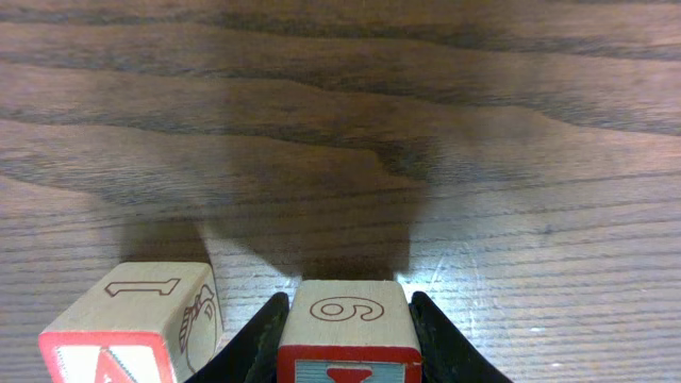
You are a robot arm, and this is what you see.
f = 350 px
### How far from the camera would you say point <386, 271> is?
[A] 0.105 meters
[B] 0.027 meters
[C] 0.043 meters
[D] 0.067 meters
A

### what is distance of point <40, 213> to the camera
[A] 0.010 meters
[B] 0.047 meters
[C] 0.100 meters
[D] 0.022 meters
C

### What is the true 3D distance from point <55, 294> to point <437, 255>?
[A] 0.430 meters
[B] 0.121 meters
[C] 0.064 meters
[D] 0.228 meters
B

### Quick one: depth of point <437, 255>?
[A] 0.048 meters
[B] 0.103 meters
B

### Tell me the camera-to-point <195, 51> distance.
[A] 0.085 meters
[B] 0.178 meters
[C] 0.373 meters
A

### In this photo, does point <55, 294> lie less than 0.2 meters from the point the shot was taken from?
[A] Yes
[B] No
A

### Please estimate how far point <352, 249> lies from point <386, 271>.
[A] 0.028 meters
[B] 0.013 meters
B

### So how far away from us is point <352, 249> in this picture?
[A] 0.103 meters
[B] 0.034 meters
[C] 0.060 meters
A

